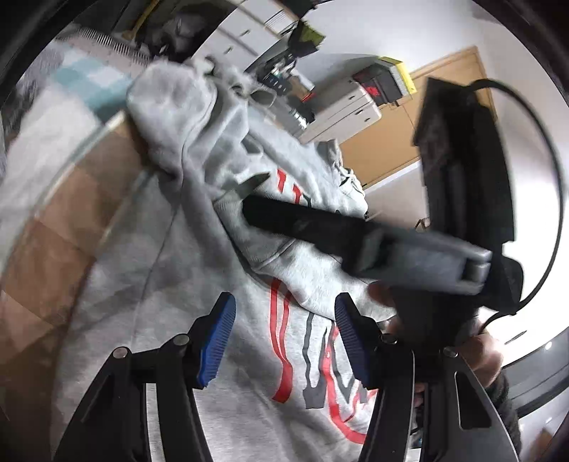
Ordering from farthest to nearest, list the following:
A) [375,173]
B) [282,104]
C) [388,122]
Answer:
1. [375,173]
2. [388,122]
3. [282,104]

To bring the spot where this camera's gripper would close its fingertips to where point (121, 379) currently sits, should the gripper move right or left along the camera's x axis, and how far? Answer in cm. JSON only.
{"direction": "left", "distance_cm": 5.4}

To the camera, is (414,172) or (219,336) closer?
(219,336)

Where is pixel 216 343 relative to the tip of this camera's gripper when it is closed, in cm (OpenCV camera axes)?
(-2.8, 0.8, -4.8)

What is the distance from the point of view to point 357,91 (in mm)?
1000

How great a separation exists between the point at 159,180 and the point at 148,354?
0.129m

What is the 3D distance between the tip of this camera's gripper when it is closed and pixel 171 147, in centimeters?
14.2

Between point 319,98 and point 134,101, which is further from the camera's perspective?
point 319,98

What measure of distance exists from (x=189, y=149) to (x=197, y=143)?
12 millimetres

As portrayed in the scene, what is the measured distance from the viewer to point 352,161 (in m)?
1.967

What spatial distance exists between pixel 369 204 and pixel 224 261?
214.6 cm

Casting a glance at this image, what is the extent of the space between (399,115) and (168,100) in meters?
2.005

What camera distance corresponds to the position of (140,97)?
0.125 meters

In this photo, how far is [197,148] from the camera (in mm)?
169

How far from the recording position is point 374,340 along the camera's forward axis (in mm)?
71

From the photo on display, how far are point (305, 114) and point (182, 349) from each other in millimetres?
1206

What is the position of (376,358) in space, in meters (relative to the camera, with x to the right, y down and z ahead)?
(0.032, 0.040, 0.062)

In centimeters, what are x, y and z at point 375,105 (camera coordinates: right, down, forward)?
(57.6, -85.0, 107.5)

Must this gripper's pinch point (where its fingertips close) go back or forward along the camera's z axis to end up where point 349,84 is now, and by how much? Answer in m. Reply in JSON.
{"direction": "forward", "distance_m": 0.847}

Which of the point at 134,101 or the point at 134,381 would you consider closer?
the point at 134,381

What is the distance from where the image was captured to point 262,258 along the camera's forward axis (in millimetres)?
169

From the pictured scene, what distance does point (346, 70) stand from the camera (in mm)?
1058

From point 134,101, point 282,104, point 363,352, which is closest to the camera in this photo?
point 363,352

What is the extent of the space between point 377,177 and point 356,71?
1.283 meters

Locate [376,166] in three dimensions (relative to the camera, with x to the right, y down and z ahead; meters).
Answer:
(0.946, -0.765, 1.986)

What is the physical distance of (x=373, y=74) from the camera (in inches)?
38.62

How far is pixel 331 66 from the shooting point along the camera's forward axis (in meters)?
1.196
